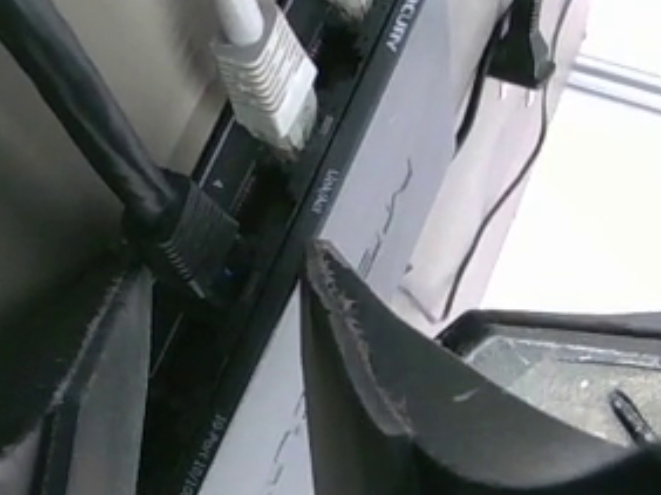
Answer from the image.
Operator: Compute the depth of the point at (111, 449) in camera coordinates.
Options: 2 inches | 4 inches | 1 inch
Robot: 4 inches
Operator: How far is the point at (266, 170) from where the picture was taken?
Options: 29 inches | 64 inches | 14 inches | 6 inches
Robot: 6 inches
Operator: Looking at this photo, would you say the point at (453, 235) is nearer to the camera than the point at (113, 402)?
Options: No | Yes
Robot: No
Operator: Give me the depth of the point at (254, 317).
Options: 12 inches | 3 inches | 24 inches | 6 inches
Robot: 6 inches
